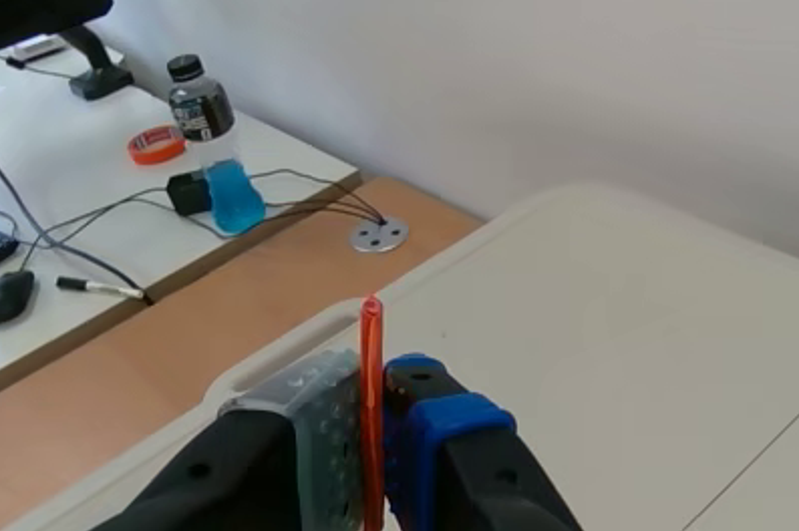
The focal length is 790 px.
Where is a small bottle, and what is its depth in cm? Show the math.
Pixel: (202, 107)
Endpoints: (182, 57), (247, 228)
Size in pixels = sqrt((247 - 182)^2 + (228 - 57)^2) = 183 px
Actual size ≈ 22.3 cm
Distance from the camera = focal length * actual size / size in pixels = 790 * 22.3 / 183 = 96.3 cm
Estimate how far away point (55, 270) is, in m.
1.03
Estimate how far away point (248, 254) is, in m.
1.01
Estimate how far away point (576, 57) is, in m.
0.75
